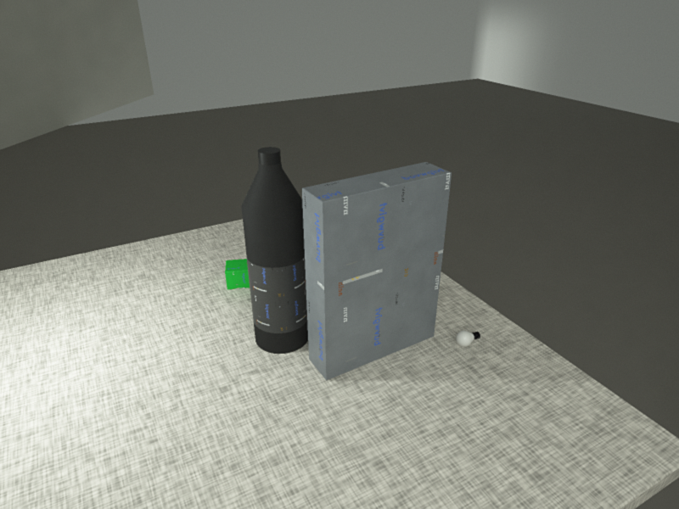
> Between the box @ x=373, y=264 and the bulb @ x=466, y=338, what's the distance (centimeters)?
21.7 cm.
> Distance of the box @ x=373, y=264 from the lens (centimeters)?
68.2 cm.
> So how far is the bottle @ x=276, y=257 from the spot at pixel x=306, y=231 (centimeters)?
7.2 cm.
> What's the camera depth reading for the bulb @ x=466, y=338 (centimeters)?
78.4 cm.
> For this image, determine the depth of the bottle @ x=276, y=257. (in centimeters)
70.2 cm.
